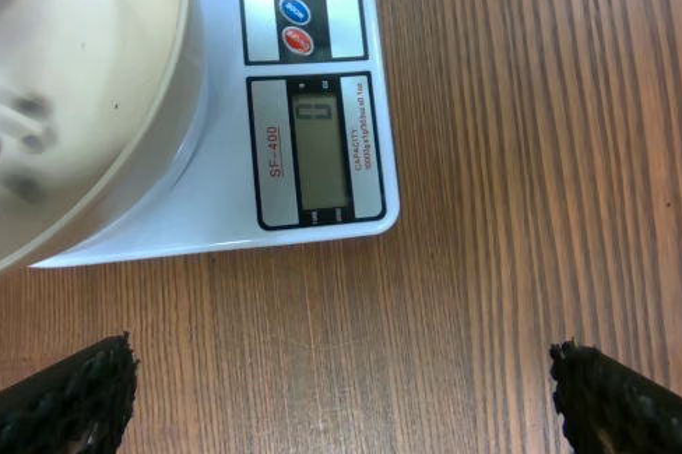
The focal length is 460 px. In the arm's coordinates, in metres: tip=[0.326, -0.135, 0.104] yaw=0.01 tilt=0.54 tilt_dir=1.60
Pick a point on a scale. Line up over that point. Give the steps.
Scale: pixel (285, 180)
Going straight down, the gripper lands at: (358, 295)
Gap right in the picture ≈ -0.031 m
Gap up in the picture ≈ 0.052 m
Picture right, in the arm's axes = (cos(yaw), sin(yaw)) = (cos(0.01), sin(0.01)) = (1.000, 0.010)
Picture up, in the arm's axes = (-sin(yaw), cos(yaw)) = (-0.010, 1.000)
Move = gap right · picture right + gap up · picture up = -0.031 · (1.000, 0.010) + 0.052 · (-0.010, 1.000) = (-0.032, 0.052) m
Goal = tip + move = (0.326, -0.135) + (-0.032, 0.052) = (0.294, -0.083) m
Length of the move = √((-0.032)² + 0.052²) = 0.061 m
Lined up to begin with (within 0.02 m)? 0.061 ≥ 0.02, so no
